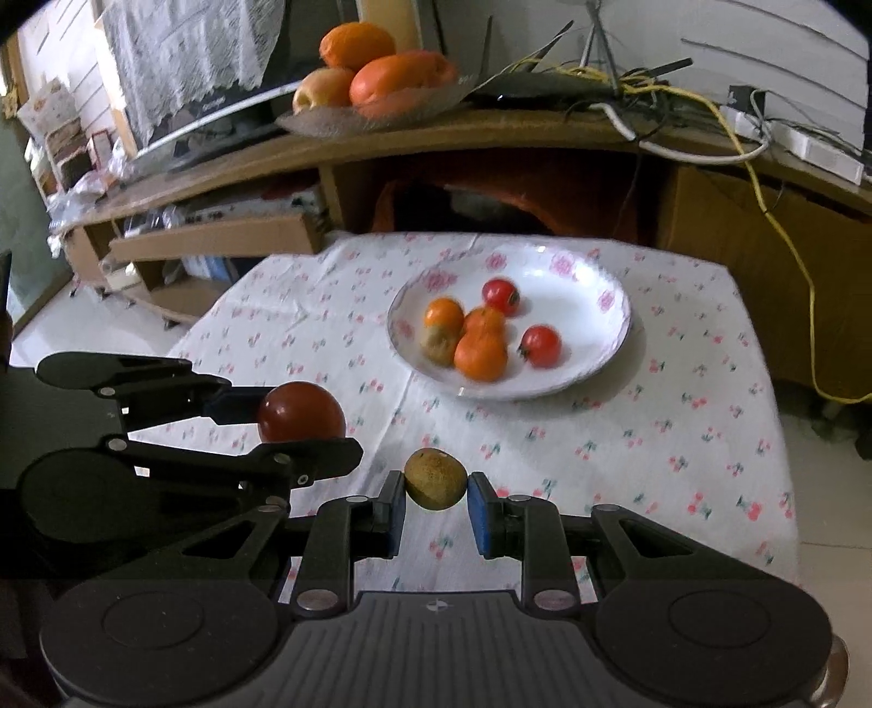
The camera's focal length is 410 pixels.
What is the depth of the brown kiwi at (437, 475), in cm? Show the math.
Physical size ≈ 2.1 cm
Edges: (417, 505), (451, 455)
Size in the image = √((451 - 417)² + (505 - 455)²) = 60 px
Distance = focal length × physical size / size in the image = 410 × 2.1 / 60 = 14.3 cm
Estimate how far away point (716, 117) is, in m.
0.437
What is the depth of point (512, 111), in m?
0.386
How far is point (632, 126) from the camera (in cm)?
30.4
